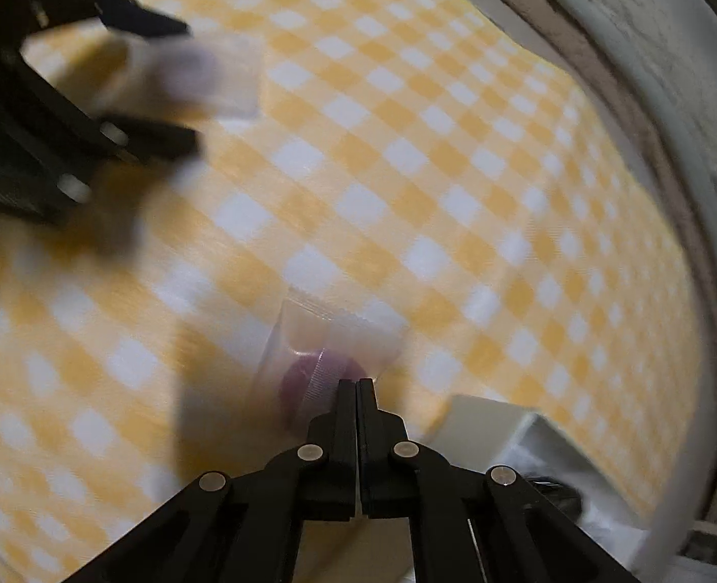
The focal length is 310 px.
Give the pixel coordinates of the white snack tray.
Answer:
(507, 422)

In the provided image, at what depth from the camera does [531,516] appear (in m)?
0.050

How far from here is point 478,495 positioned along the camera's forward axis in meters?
0.060

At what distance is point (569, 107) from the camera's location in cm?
17.8

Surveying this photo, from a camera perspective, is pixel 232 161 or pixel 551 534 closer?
pixel 551 534

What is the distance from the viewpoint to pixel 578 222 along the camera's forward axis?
0.162 metres

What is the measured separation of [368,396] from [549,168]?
0.174m

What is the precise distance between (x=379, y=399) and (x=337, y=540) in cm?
7.1

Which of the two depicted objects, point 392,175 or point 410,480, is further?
point 392,175

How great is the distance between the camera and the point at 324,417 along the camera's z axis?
0.090m

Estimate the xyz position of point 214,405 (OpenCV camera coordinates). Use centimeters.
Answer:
(-5.2, 4.0, 9.9)

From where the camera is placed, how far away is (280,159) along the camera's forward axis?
11.7cm

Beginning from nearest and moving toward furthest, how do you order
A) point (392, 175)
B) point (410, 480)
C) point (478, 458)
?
point (410, 480) → point (478, 458) → point (392, 175)

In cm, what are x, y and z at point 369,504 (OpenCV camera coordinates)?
(0.3, 4.9, 6.1)

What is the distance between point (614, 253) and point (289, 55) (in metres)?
0.245

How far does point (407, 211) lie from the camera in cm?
13.2

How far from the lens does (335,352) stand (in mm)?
115
